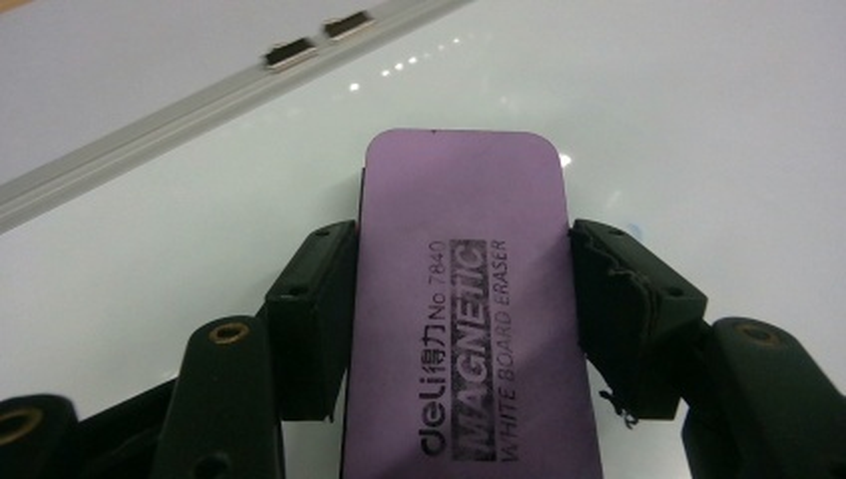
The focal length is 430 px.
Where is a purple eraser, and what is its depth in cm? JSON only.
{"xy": [467, 396], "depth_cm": 7.7}
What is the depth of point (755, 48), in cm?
16.1
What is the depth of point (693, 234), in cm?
13.2
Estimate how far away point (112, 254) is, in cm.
13.4
